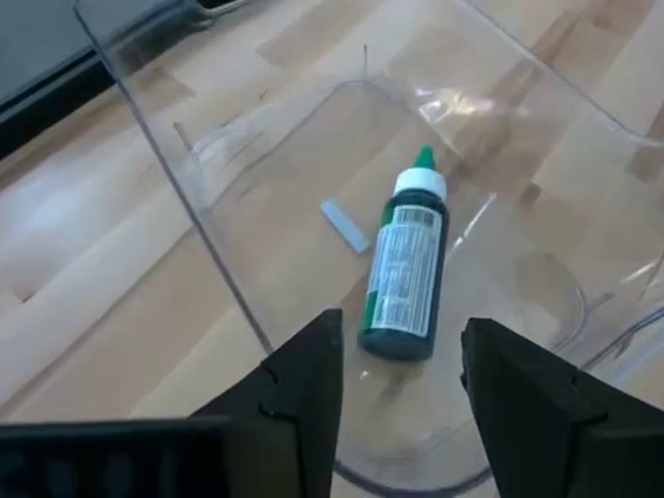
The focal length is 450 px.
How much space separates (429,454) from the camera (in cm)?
19.6

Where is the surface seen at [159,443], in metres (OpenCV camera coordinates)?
(-0.013, 0.015, 0.036)

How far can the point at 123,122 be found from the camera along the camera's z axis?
306mm

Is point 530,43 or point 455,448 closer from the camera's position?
point 455,448

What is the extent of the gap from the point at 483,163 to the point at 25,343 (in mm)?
271

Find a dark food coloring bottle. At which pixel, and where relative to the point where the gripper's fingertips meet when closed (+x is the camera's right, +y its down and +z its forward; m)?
[406, 263], offset (0.016, -0.013, 0.101)

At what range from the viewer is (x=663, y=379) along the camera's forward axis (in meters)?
0.205

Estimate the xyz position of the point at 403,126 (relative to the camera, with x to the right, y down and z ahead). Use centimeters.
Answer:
(4.8, -8.1, 29.5)

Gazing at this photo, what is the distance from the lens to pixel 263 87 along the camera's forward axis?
1.042ft

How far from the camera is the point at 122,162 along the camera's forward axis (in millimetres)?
289

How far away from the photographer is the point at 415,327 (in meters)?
0.198

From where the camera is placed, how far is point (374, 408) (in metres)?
0.207

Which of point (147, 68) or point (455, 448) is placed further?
point (147, 68)

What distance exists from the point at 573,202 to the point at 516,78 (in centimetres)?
11.1

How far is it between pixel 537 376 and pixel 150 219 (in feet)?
0.799

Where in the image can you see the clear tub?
(199, 208)

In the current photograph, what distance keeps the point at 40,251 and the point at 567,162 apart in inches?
12.45

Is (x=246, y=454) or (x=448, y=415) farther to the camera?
(x=448, y=415)

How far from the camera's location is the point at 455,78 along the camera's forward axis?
0.316 metres
